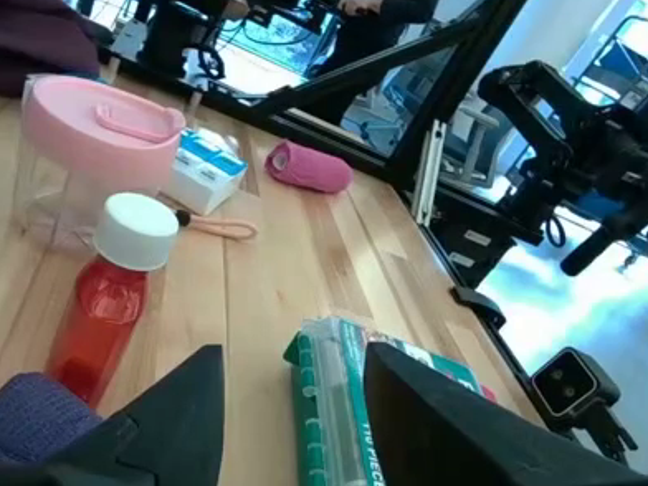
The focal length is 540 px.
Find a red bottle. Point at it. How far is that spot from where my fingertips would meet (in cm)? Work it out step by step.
Where the fingertips would meet: at (301, 368), depth ≈ 11.0 cm
Red bottle: at (136, 233), depth ≈ 20.3 cm
Ahead = object depth - fingertip depth = 20.3 - 11.0 = 9.3 cm
Right of the fingertips ≈ -5.4 cm
Down from the fingertips ≈ -3.5 cm
Straight-line distance = sqrt(ahead^2 + right^2 + down^2) = sqrt(9.3^2 + (-5.4)^2 + (-3.5)^2) = 11.3 cm
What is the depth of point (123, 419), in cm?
7.3
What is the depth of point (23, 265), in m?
0.313
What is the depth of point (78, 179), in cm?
30.0
